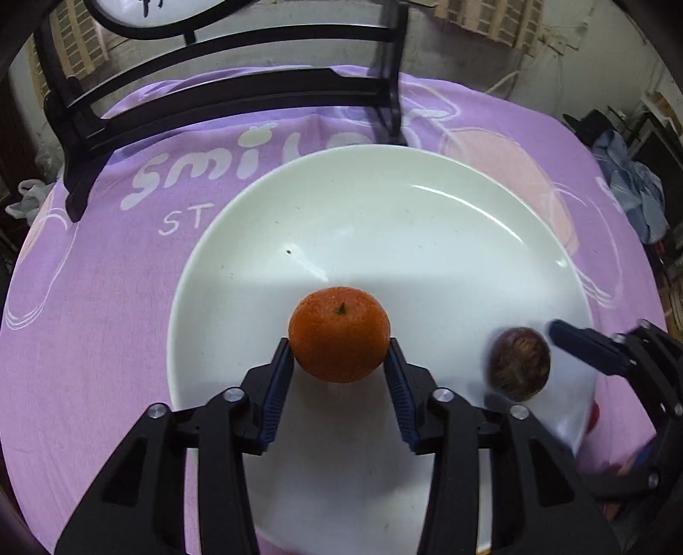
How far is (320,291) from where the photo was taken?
11.6 centimetres

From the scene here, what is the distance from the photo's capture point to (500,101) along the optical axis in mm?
283

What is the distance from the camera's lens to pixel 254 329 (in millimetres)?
132

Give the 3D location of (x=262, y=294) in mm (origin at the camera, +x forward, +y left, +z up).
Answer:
(141, 44, -9)

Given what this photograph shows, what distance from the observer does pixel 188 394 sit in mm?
94

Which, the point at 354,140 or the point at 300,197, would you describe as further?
the point at 354,140

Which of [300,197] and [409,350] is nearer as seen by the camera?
[409,350]

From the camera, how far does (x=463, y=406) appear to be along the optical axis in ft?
0.228

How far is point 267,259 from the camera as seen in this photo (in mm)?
149

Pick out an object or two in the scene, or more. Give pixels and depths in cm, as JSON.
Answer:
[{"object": "orange", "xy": [340, 334], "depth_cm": 9.9}, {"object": "white plate", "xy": [427, 238], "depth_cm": 16.7}]

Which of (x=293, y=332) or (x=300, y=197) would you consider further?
(x=300, y=197)

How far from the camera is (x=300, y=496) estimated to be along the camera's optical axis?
3.57 inches

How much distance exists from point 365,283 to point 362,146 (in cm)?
9.5

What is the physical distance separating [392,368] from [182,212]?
0.570 feet

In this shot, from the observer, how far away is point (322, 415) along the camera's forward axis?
0.385ft

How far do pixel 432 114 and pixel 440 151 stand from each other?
0.223 feet

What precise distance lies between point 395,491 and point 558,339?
0.124 meters

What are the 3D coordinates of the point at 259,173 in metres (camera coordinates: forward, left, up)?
(0.183, 0.062, 0.080)
